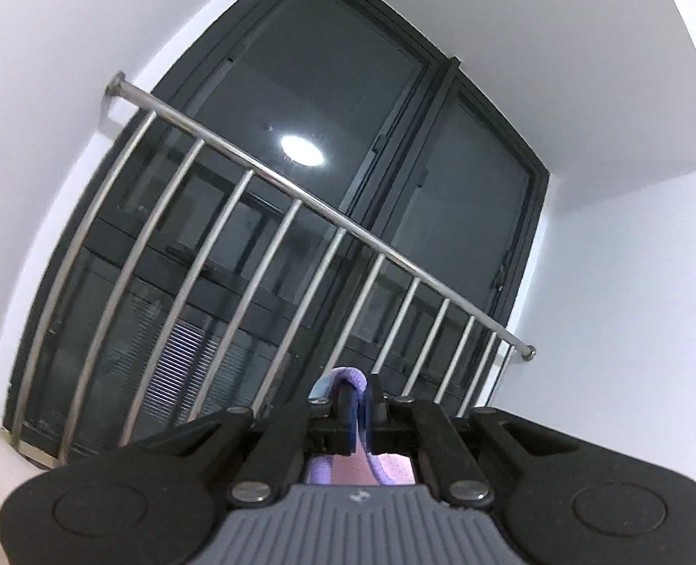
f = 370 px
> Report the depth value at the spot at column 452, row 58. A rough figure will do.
1138 mm, roughly.
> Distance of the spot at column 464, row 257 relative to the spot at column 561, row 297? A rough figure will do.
My estimate is 401 mm.
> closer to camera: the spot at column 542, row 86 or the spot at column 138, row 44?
Closer: the spot at column 138, row 44
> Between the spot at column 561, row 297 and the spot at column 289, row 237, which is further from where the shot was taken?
I think the spot at column 561, row 297.
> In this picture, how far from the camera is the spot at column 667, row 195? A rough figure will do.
Around 916 mm.
